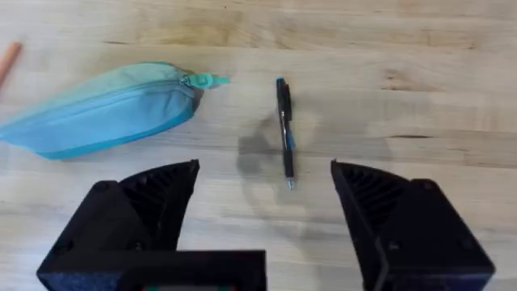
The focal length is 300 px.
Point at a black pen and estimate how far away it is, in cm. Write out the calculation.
Position in the image: (284, 132)
Opposite edges: (282, 77), (290, 188)
Size in pixels = √((290 − 282)² + (188 − 77)²) = 111 px
Actual size ≈ 14.5 cm
Depth = focal length × actual size ÷ size in pixels = 300 × 14.5 ÷ 111 = 39.2 cm
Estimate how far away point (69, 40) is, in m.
0.400
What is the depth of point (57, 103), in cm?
31.1
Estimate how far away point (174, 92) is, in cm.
33.6
